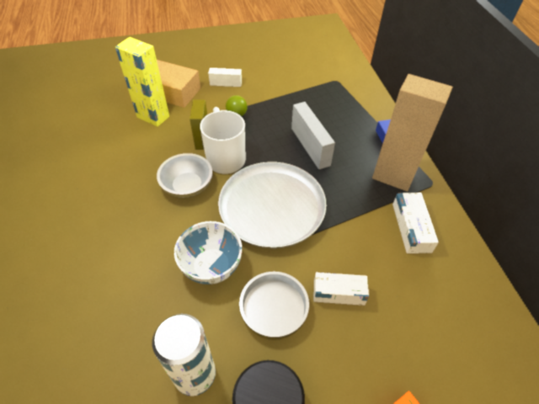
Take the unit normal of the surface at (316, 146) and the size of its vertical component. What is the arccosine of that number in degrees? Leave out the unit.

89

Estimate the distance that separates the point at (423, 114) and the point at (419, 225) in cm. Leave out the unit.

17

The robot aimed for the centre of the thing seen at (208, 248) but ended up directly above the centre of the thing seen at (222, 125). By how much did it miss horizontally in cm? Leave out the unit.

22

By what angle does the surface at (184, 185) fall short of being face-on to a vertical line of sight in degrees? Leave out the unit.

0

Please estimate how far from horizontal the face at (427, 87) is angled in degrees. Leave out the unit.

0

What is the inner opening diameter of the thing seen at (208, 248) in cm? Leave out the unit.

9

